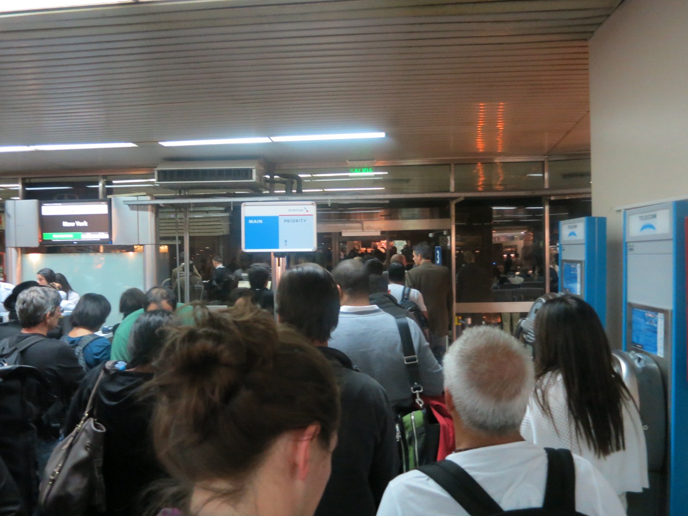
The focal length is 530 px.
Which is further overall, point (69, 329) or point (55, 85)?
point (69, 329)

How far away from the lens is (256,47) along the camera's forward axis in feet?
11.3

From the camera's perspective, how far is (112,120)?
5.13 m

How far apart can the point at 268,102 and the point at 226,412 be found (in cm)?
414

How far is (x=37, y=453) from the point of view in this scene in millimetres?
2654

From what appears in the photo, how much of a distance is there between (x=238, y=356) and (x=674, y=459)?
252 cm

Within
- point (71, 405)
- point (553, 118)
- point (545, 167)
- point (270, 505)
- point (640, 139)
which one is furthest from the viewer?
point (545, 167)

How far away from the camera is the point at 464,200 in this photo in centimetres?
758

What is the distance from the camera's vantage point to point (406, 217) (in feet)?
24.9

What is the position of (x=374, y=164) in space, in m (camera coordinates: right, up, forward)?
(0.44, 1.34, 7.63)

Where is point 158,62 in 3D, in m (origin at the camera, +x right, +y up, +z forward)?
(-1.28, 1.34, 3.66)

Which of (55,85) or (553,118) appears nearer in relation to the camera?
(55,85)

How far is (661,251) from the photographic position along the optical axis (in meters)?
2.51

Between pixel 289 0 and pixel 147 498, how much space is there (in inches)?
99.9

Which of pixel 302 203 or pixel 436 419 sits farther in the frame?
pixel 302 203

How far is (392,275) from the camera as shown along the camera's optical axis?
222 inches

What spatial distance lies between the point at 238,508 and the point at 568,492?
2.77 ft

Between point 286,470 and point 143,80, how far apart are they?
3825 mm

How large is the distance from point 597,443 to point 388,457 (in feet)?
2.71

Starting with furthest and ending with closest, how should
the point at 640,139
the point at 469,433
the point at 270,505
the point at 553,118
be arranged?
the point at 553,118
the point at 640,139
the point at 469,433
the point at 270,505

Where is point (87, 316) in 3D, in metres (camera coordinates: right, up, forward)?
(-1.91, -0.43, 3.96)

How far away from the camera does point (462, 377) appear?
1.48 m

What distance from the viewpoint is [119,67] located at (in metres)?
3.74
